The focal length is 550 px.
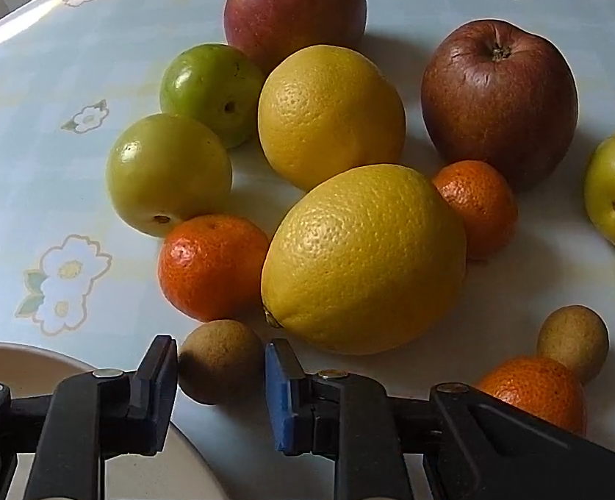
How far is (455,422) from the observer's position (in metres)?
0.09

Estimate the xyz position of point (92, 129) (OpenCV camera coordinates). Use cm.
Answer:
(-10.6, -6.0, 25.4)

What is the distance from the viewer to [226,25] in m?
0.24

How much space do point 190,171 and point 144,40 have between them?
15.1 cm

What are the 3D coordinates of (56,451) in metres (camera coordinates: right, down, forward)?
(-0.036, 0.031, 0.072)

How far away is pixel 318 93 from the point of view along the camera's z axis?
183 millimetres

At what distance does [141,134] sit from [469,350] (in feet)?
0.46

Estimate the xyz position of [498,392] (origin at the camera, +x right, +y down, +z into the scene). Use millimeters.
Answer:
(55, 40, 146)

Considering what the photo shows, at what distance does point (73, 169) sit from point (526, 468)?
0.23 metres

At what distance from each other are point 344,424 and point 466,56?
15.1 centimetres

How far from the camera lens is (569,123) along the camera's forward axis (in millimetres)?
192

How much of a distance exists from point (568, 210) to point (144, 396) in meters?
0.18

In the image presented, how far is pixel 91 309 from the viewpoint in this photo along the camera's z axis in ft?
0.66

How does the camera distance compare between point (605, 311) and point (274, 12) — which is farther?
point (274, 12)

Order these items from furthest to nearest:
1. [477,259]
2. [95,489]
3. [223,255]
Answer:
[477,259] → [223,255] → [95,489]

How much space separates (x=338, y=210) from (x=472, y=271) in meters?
0.07

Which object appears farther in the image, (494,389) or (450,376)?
(450,376)

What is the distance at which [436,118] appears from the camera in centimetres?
20.4

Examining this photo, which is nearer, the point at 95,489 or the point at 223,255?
the point at 95,489

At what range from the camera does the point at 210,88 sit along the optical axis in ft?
0.68

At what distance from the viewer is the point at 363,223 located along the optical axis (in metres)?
0.15

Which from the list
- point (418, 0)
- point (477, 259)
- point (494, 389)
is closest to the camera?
point (494, 389)

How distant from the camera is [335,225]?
0.503 ft
